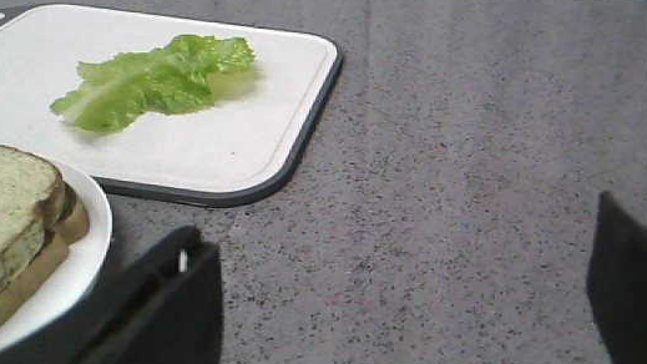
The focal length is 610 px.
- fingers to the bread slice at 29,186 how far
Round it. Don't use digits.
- twenty-nine centimetres
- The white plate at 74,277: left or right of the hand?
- left
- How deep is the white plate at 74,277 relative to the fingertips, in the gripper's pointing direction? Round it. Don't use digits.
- seventeen centimetres
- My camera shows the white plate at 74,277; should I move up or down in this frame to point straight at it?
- down
